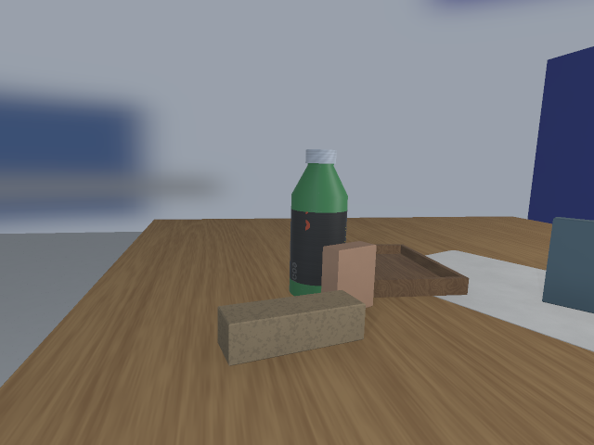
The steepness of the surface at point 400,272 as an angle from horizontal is 0 degrees.
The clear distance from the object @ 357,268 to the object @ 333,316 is 1cm.
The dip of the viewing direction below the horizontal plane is 9 degrees.
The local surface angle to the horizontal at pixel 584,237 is 90 degrees.
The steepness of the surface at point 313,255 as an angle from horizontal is 90 degrees.
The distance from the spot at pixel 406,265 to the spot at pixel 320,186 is 19cm.
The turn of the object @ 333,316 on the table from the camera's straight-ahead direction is 66 degrees.
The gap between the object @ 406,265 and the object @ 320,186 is 2cm.
